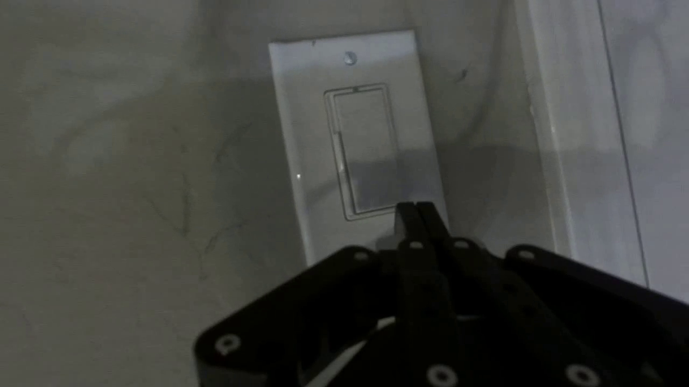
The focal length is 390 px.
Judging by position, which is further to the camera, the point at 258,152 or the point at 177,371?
the point at 258,152

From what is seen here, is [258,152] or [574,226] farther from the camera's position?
[574,226]

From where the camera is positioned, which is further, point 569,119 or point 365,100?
point 569,119

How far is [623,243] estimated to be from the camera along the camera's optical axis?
0.819 ft

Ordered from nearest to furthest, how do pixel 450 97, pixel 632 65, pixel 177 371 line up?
1. pixel 177 371
2. pixel 450 97
3. pixel 632 65

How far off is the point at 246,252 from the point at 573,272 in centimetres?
14.0

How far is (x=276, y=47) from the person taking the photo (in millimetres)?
199

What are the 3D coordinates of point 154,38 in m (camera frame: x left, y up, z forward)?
(0.091, 0.074, 0.187)

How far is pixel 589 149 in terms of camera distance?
24.3 centimetres

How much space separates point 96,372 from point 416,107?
20.1 centimetres

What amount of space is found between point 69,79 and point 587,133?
0.921 feet

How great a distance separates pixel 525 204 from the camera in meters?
0.232

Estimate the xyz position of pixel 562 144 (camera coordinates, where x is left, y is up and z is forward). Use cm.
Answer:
(-12.9, 3.0, 23.7)

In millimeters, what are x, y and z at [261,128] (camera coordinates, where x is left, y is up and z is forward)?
(43, 33, 198)

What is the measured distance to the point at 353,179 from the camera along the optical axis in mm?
205

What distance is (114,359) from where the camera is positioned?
0.178m

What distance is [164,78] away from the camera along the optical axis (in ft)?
0.615

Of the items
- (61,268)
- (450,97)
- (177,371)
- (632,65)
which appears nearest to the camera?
(177,371)

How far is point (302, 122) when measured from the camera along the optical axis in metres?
0.201

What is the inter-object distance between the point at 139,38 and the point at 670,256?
1.118 ft

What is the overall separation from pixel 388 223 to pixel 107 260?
5.31 inches

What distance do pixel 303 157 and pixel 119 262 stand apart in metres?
0.098

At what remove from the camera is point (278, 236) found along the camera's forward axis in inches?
7.78
